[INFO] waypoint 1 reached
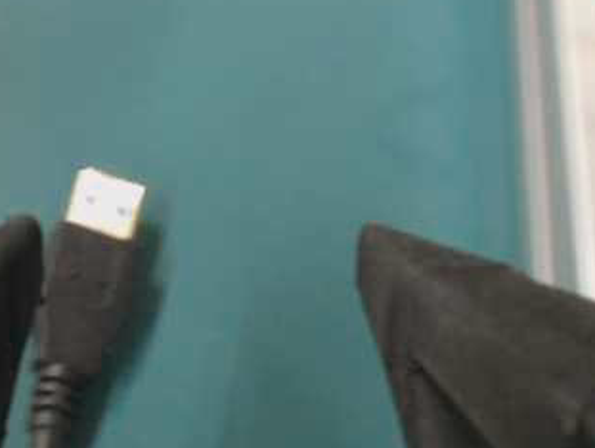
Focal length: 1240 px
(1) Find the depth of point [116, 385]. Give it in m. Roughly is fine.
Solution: 0.21 m
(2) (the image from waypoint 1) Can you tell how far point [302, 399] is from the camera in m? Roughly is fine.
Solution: 0.21 m
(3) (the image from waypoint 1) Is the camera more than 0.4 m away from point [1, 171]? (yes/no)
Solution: no
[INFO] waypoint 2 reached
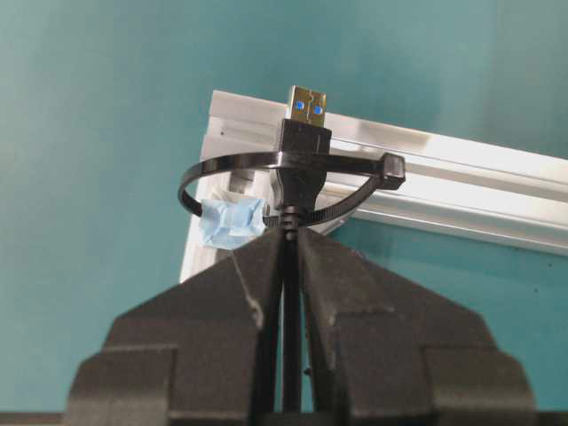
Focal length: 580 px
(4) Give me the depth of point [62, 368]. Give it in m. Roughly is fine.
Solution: 0.18 m
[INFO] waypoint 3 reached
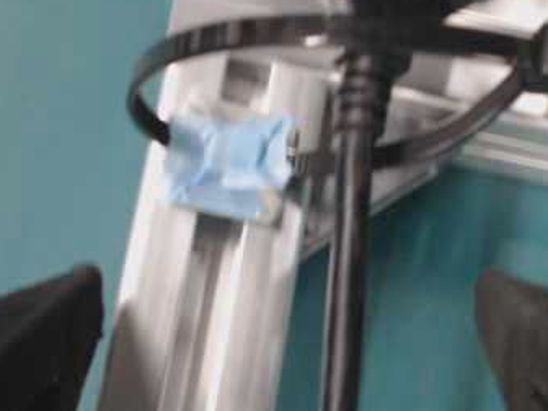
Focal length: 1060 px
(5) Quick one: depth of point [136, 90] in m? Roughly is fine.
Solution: 0.14 m
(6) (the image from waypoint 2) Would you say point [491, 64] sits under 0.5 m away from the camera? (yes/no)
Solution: yes
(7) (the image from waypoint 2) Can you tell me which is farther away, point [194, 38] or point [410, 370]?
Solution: point [194, 38]
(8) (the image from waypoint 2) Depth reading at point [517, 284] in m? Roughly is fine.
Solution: 0.21 m
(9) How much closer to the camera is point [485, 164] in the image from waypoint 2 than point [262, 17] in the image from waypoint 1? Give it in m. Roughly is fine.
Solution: 0.06 m
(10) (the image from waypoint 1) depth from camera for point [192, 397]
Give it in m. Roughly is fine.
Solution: 0.20 m
